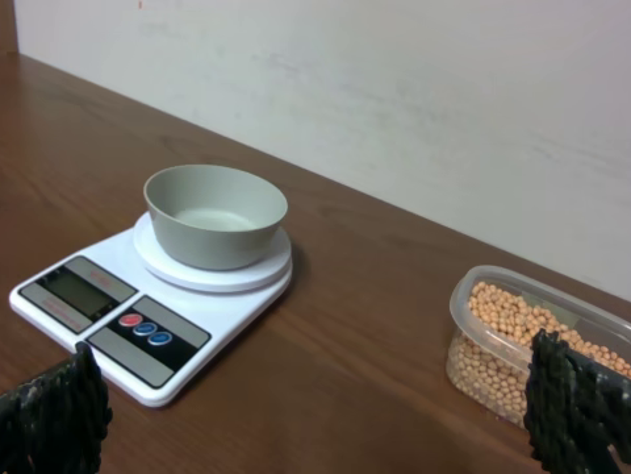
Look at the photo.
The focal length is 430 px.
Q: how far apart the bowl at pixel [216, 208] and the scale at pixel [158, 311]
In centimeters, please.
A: 12.8 cm
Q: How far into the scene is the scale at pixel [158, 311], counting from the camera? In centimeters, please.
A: 32.1 cm
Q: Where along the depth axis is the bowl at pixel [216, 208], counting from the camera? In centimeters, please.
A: 41.5 cm
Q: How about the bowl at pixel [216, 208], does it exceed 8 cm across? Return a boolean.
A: true
